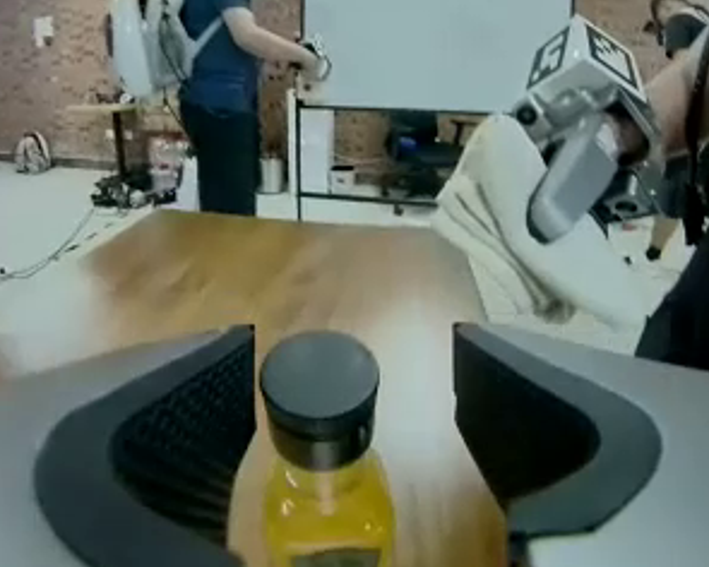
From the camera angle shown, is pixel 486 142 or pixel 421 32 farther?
pixel 421 32

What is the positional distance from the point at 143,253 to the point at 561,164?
576 millimetres

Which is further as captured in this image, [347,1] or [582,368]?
[347,1]

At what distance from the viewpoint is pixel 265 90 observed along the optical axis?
8.972 feet

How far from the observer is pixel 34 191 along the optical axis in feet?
8.663

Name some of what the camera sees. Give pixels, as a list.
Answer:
- bottle (320, 496)

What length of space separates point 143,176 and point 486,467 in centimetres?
339.6

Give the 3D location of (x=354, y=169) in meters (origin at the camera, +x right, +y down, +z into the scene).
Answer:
(-0.002, -0.911, 2.834)

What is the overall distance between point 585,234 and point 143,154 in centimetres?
376.3

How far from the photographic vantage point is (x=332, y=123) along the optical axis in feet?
8.475

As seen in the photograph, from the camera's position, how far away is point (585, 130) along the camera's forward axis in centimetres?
19.6

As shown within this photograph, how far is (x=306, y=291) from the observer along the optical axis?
0.491m

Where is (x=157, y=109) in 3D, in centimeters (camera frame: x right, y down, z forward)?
(-174.9, -140.0, 266.9)

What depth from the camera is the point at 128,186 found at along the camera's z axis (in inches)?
101.33

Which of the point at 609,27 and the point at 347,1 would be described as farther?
the point at 609,27

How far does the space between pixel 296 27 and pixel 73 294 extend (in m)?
2.887

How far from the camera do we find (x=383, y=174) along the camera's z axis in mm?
2920

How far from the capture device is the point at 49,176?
2979 millimetres
